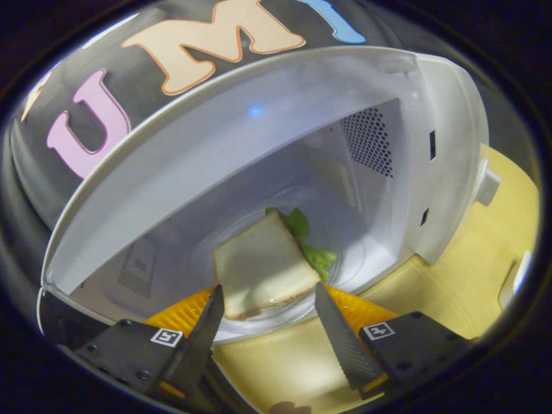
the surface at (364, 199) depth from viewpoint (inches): 6.6
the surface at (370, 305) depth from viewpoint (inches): 3.5
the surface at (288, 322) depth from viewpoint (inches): 5.9
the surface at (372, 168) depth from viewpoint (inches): 5.1
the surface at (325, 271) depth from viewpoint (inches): 6.9
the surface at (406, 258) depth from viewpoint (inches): 6.8
